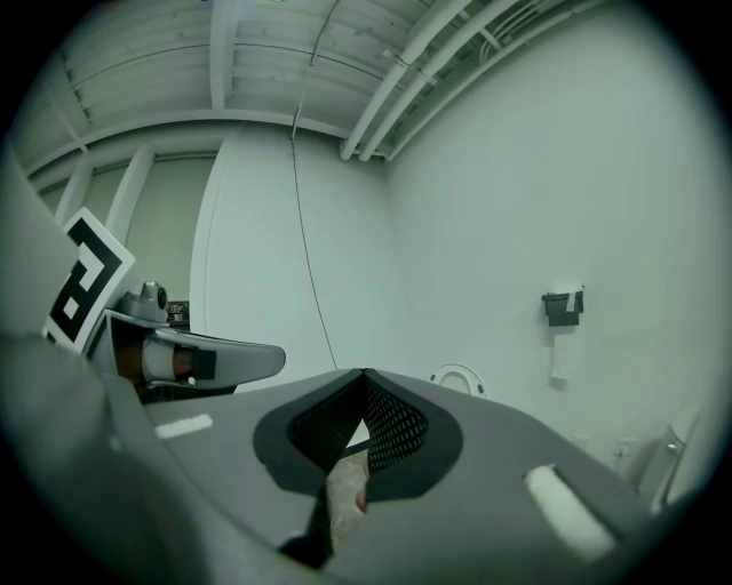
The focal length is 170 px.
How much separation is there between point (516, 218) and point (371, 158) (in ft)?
4.862

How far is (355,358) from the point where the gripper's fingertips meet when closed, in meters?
1.149

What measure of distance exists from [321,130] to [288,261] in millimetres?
1160

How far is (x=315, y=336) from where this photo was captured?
41.96 inches

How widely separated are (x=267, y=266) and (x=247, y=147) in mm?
1048

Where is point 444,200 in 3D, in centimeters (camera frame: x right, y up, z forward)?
(52.0, 59.4, 102.4)

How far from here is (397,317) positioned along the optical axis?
4.501 feet

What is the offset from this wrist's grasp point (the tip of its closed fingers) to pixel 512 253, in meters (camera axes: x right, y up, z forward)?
(0.730, 0.232, 0.588)

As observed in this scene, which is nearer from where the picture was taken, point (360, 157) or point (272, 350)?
point (272, 350)

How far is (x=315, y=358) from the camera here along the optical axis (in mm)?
1045

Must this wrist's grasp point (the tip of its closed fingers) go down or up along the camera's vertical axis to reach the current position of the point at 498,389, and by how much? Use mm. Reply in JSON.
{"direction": "down", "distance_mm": 496}

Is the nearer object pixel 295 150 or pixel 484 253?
pixel 484 253

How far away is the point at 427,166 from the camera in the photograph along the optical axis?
1.109m

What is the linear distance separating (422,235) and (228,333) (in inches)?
56.51

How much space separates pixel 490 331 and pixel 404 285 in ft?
2.474

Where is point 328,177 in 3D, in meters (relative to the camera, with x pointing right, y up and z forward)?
(-0.309, 0.919, 1.261)

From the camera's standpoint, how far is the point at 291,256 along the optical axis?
1061mm

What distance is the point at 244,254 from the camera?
93.0 cm

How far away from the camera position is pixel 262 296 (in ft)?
3.130

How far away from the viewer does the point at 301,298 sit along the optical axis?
105.9 centimetres

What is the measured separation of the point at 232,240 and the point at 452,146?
1560 millimetres

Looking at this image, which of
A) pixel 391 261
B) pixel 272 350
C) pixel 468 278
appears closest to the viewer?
pixel 272 350

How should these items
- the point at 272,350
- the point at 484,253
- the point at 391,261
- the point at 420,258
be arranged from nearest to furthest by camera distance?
the point at 272,350, the point at 484,253, the point at 420,258, the point at 391,261

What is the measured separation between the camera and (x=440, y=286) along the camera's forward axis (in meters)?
1.101

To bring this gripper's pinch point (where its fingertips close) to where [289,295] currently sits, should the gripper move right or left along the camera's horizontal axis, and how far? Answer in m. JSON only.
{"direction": "left", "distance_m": 0.471}

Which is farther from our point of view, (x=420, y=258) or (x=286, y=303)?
(x=420, y=258)

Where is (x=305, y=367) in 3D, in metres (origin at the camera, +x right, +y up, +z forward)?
(-0.383, -0.496, 1.009)
